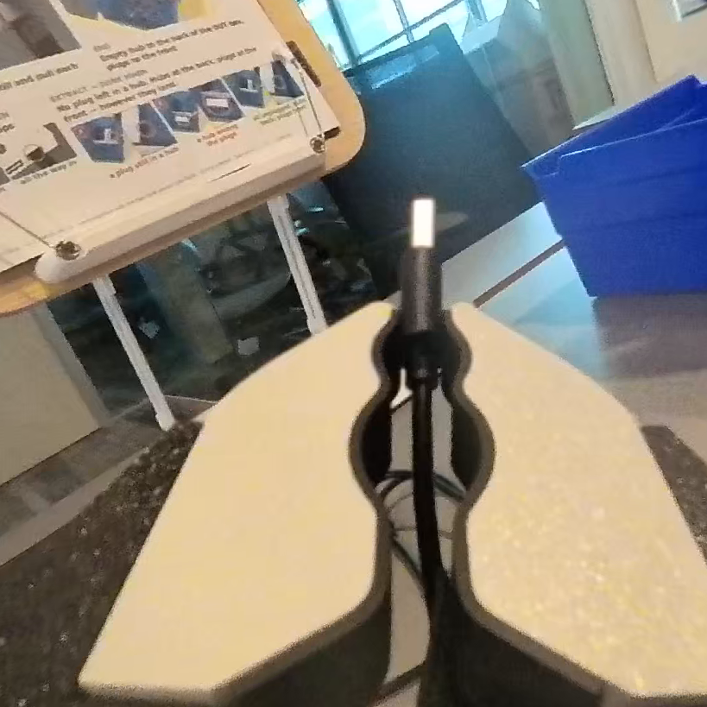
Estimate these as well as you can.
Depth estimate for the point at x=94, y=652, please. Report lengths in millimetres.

69 millimetres.

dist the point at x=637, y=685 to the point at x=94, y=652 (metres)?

0.051 metres.

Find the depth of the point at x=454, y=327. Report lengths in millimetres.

115 millimetres.

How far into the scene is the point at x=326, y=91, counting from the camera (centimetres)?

54.6 centimetres.

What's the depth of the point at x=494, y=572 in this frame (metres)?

0.073 metres.

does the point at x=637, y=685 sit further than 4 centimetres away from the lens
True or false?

True.

